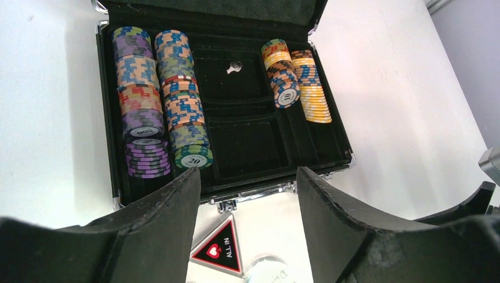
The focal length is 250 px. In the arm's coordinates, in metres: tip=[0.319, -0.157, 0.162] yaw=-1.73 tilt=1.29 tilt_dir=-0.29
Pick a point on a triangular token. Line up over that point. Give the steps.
Triangular token: pixel (216, 252)
Where the gripper would land: (191, 205)
Gap right in the picture ≈ 0.030 m
Gap up in the picture ≈ -0.048 m
Picture right, in the arm's axes = (cos(yaw), sin(yaw)) = (cos(-1.73), sin(-1.73)) = (-0.159, -0.987)
Picture up, in the arm's axes = (-sin(yaw), cos(yaw)) = (0.987, -0.159)
Move = gap right × picture right + gap up × picture up = 0.030 × (-0.159, -0.987) + (-0.048) × (0.987, -0.159) = (-0.052, -0.022) m
Goal = tip + move = (0.319, -0.157) + (-0.052, -0.022) = (0.267, -0.179) m
Distance to move = √((-0.052)² + (-0.022)²) = 0.056 m
Lined up already (within 0.02 m)? 0.056 ≥ 0.02, so no
